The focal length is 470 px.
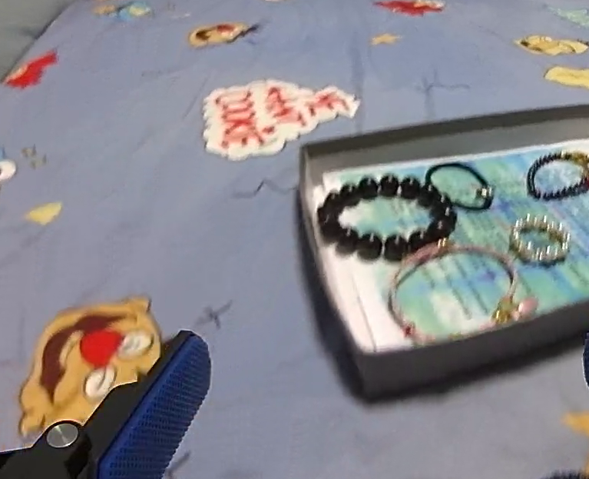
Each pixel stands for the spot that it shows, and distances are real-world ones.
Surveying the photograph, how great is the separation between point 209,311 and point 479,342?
0.463 feet

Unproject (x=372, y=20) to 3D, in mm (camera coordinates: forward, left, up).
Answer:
(679, -113, 343)

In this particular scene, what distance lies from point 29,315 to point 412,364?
225 millimetres

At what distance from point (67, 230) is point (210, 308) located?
141mm

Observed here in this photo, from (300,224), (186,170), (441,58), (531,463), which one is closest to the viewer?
(531,463)

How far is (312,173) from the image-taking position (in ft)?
1.109

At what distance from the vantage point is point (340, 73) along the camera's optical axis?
0.502 m

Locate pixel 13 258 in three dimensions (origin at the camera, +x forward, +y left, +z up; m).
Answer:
(0.296, 0.204, -0.017)

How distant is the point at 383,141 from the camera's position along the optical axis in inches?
13.23

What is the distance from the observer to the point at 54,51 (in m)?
0.633

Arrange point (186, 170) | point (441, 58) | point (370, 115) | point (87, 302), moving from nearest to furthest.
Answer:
point (87, 302), point (186, 170), point (370, 115), point (441, 58)

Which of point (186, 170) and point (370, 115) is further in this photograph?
point (370, 115)

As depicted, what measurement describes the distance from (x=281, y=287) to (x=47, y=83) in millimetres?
471

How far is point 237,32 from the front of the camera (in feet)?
2.141

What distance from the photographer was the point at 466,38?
590mm

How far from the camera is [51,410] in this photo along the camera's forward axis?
0.201 meters

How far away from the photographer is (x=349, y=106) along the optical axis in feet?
1.426

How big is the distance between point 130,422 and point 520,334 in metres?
0.169

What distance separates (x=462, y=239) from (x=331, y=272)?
8.4cm

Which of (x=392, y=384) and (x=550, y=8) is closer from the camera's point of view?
(x=392, y=384)

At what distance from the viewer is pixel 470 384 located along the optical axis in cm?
19.9

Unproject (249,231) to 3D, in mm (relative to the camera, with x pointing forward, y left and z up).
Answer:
(303, 29, 5)

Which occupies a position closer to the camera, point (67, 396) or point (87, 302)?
point (67, 396)
